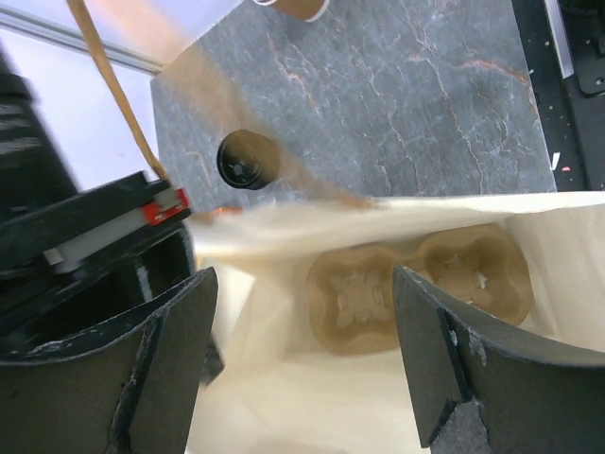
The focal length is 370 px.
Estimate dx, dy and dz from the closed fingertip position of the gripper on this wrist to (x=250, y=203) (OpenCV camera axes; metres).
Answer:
(-0.099, -0.061, 0.494)

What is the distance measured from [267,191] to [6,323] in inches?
20.71

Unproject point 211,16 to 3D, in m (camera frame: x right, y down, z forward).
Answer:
(-0.184, -0.403, 0.699)

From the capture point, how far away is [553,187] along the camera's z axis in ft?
1.213

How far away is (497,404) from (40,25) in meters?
0.895

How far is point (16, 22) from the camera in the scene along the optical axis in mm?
648

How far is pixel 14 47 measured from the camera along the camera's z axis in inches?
25.86

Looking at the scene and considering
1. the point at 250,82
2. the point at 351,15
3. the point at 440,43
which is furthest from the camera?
the point at 250,82

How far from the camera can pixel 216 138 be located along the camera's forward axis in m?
0.697

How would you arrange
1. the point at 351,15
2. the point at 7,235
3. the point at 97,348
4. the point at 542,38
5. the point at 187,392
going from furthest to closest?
the point at 351,15
the point at 542,38
the point at 187,392
the point at 7,235
the point at 97,348

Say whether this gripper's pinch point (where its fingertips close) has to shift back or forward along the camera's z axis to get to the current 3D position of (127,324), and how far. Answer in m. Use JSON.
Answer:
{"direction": "back", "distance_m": 0.061}

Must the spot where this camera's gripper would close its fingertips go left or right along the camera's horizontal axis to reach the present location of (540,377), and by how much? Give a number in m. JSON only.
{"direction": "right", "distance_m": 0.036}

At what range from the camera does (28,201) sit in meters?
0.104

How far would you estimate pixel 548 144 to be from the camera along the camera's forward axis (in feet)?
1.223

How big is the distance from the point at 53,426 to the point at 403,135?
46.4cm

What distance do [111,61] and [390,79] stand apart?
62.8 centimetres

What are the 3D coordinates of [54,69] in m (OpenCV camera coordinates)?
(-0.485, -0.304, 0.700)

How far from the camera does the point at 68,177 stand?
0.119 metres

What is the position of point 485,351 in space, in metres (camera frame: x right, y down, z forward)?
(0.034, 0.024, 0.071)

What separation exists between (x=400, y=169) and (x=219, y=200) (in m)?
0.361

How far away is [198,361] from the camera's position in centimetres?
12.3

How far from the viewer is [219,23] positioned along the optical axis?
2.243ft

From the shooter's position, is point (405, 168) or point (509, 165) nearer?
point (509, 165)

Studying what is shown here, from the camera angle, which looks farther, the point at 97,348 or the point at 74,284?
the point at 74,284

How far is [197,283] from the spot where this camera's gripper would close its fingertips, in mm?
44

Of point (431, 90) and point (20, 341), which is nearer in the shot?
point (20, 341)

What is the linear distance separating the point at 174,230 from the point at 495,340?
11.5 centimetres
